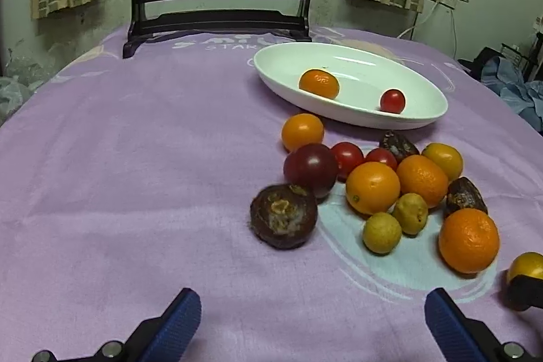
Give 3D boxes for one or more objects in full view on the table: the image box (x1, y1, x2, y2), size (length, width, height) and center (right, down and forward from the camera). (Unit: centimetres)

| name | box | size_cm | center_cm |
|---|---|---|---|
| dark brown wrinkled fruit | [250, 184, 318, 249] | [3.9, 3.6, 2.0] | [0.7, 2.4, 17.3] |

